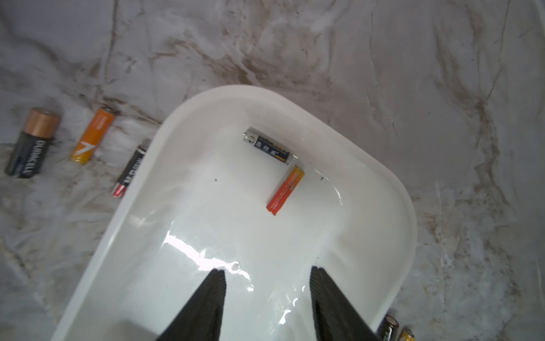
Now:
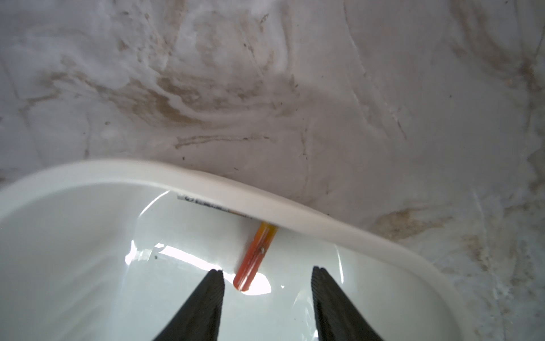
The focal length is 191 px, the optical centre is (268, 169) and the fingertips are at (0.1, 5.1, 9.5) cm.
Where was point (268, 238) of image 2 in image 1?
[297, 180]
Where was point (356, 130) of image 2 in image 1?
[364, 122]
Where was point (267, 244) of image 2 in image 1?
[295, 183]
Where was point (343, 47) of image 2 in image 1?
[365, 65]
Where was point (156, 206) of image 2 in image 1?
[227, 144]
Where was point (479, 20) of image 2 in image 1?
[454, 67]
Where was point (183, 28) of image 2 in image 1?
[266, 30]
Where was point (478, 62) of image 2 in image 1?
[450, 94]
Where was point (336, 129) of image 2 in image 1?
[352, 118]
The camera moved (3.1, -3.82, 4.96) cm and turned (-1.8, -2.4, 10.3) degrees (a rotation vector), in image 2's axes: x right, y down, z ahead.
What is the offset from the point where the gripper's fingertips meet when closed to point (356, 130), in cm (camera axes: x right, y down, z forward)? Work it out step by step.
Same point in image 1: (364, 122)
Lens distortion: small
Corrected for the turn = (364, 122) rotated by (1.8, 2.4, -10.3) degrees = (364, 97)
Shift in y = 97 - 130 = -33 px
Pixels from centre = 97 - 169 = -72 px
Depth = (focal length · move down - pixels from centre · move ahead) / shift = (191 · (-3.82) - (-72) · 4.96) / (-33) = (-729.62 - (-357.12)) / (-33) = -372.5 / (-33) = 11.3 cm
Right of the camera = (x - centre x) · depth / focal length = (356 - 268) · 11.3 / 191 = 5.2 cm
Down from the camera = (y - centre y) · depth / focal length = (130 - 169) · 11.3 / 191 = -2.3 cm
From the fingertips = (right, down, depth) - fingertips = (5.2, -2.3, 11.3) - (0.1, 5.1, 9.5) = (5.1, -7.4, 1.8) cm
If I closed now, would that point be between the fingertips? no
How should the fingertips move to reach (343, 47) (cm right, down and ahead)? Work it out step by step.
Same point in image 1: (365, 65)
Lens distortion: small
Corrected for the turn = (365, 65) rotated by (1.8, 2.4, -10.3) degrees = (356, 38)
Shift in x = 356 - 343 = 13 px
Pixels from centre = 356 - 268 = 88 px
Depth = (focal length · move right - pixels from centre · move ahead) / shift = (191 · 3.1 - 88 · 4.96) / 13 = (592.1 - 436.48) / 13 = 155.62 / 13 = 12.0 cm
Right of the camera ≈ 4.7 cm
Down from the camera ≈ -7.1 cm
From the fingertips = (right, down, depth) - fingertips = (4.7, -7.1, 12.0) - (0.1, 5.1, 9.5) = (4.6, -12.2, 2.5) cm
If I closed now, would that point be between the fingertips? no
